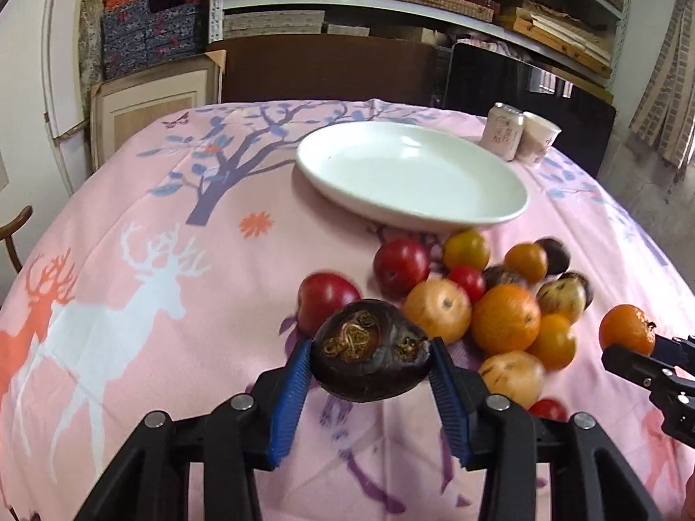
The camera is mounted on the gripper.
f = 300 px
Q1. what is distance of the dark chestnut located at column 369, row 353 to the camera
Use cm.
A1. 10.8 centimetres

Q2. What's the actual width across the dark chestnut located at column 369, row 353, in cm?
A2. 4.5 centimetres

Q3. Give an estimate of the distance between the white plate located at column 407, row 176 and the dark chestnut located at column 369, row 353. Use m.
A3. 0.281 metres

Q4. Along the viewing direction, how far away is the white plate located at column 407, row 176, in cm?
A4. 34.5 centimetres

